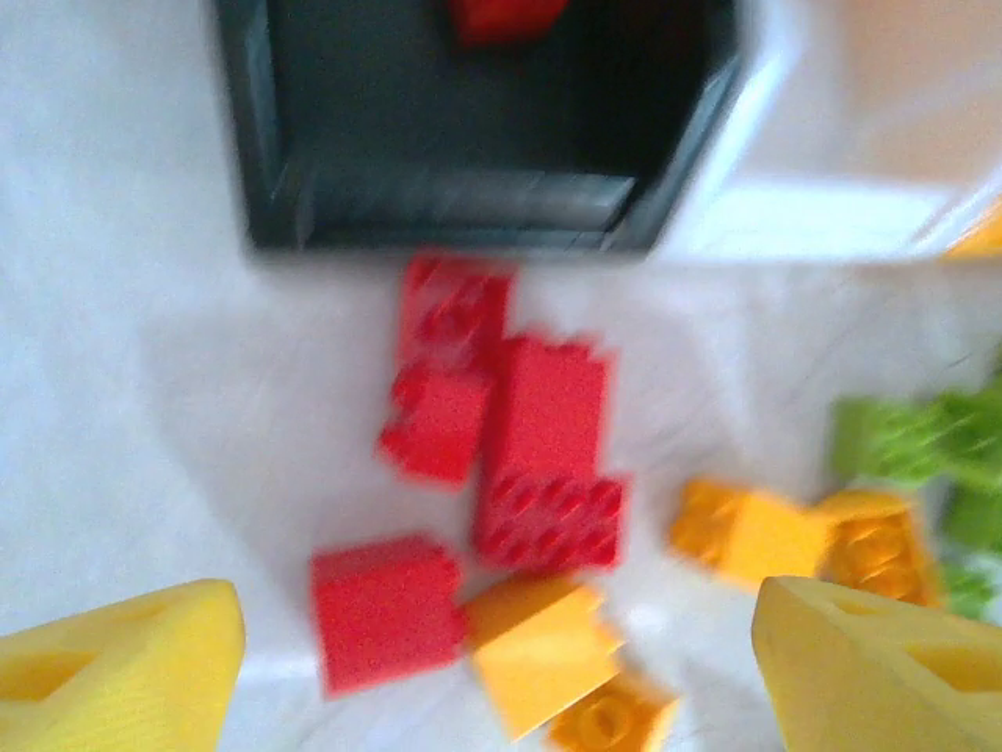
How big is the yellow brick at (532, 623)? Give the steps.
Physical span ≈ 4.1 cm
Opposite edges: (511, 580), (572, 702)
Apparent span = √((572 − 511)² + (702 − 580)²) = 136 px
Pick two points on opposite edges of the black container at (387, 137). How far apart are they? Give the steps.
Physical span ≈ 11.7 cm
Opposite edges: (237, 126), (711, 126)
Apparent span = 711 − 237 = 474 px
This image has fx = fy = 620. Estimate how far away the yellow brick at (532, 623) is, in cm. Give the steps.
Distance = focal length × physical span / apparent span = 620 × 4.1 / 136 = 18.7 cm
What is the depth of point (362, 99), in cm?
19.6
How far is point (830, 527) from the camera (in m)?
0.214
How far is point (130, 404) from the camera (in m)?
0.181
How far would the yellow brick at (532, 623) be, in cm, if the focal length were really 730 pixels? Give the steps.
Distance = focal length × physical span / apparent span = 730 × 4.1 / 136 = 22.0 cm
